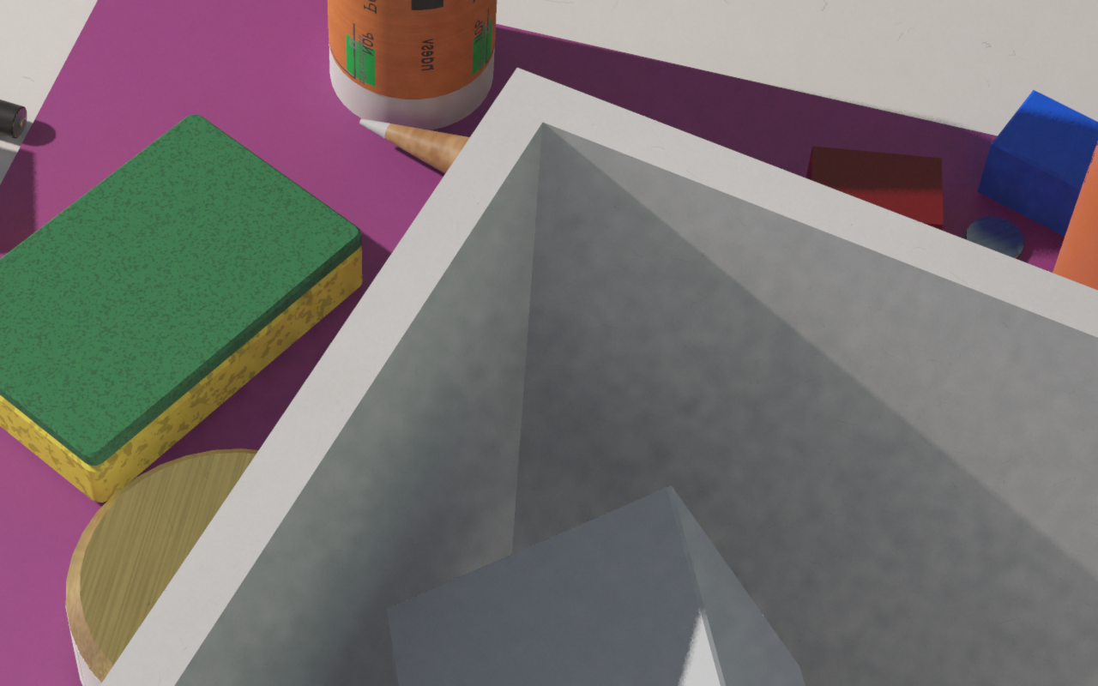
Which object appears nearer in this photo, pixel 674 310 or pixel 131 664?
pixel 131 664

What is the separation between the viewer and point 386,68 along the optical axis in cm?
75.6

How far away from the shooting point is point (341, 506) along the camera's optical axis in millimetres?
460

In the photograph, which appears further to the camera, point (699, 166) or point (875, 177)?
point (875, 177)

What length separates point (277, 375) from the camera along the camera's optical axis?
71.9 centimetres

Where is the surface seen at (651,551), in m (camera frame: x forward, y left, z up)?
(0.479, -0.020, -0.041)

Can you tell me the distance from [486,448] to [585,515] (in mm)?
48

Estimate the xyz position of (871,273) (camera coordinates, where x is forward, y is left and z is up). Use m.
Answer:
(0.477, -0.063, 0.014)

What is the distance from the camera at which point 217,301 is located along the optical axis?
0.702 m

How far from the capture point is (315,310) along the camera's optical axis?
0.723 meters

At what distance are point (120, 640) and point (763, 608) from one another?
165mm

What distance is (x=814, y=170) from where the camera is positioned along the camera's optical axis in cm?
75.1

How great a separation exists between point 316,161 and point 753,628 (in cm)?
30.9

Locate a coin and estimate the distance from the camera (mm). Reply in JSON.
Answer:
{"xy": [997, 236], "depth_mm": 762}

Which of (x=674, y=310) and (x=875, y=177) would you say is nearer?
(x=674, y=310)

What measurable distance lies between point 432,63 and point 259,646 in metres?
0.341

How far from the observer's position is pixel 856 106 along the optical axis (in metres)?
0.794

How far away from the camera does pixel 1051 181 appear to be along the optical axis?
0.751 metres
